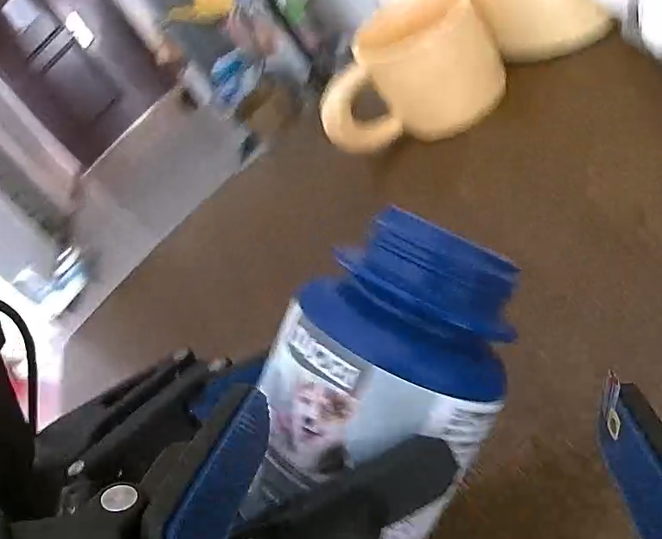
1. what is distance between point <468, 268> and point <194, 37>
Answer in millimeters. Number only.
2663
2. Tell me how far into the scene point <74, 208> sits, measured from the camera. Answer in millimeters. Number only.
3701
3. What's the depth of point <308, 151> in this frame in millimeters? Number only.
452
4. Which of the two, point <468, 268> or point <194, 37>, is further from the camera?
point <194, 37>
